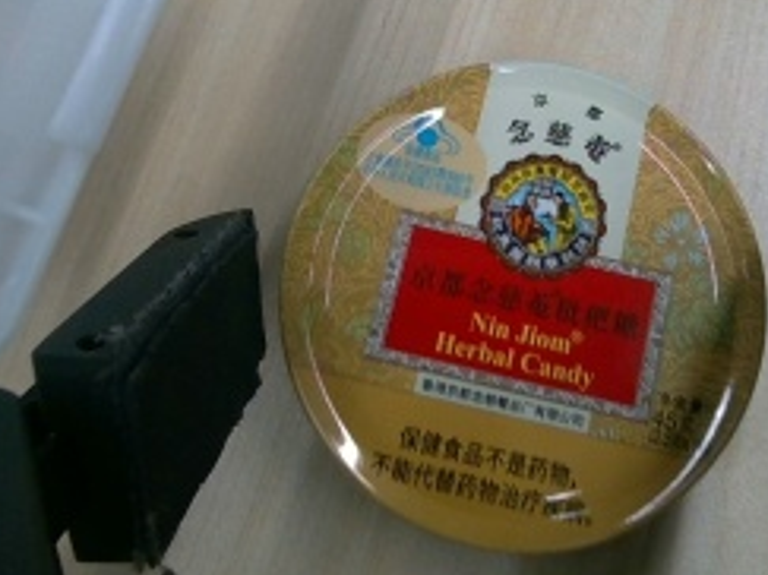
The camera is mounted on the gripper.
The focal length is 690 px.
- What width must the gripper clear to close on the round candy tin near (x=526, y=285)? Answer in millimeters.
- ~69 mm
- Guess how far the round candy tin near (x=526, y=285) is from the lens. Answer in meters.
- ~0.100 m
